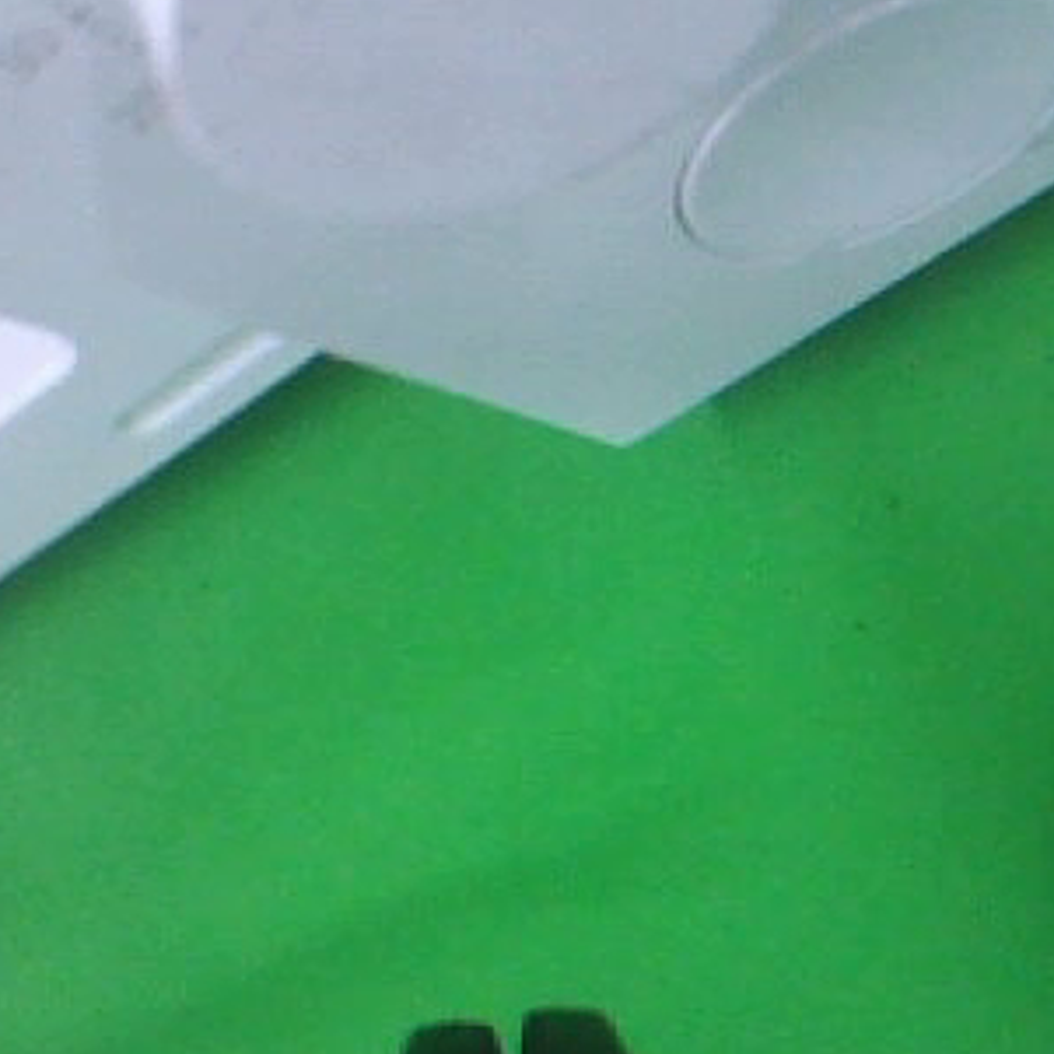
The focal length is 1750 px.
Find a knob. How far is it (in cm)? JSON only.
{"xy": [351, 64], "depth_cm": 8.7}
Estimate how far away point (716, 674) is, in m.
0.198
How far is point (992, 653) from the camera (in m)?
0.180
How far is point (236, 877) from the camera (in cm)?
23.7
